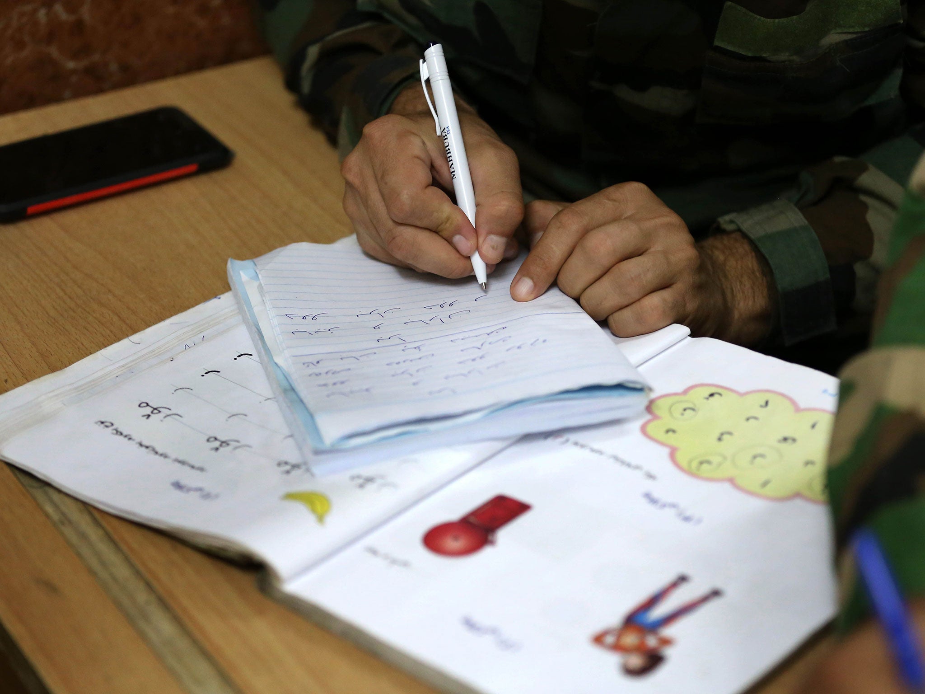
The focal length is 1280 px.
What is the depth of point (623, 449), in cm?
53.0
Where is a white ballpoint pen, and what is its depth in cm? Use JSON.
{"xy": [451, 140], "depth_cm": 63.5}
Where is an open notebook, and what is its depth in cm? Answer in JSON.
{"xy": [421, 355], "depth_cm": 57.1}
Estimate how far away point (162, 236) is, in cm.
71.4
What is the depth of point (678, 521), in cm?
49.6
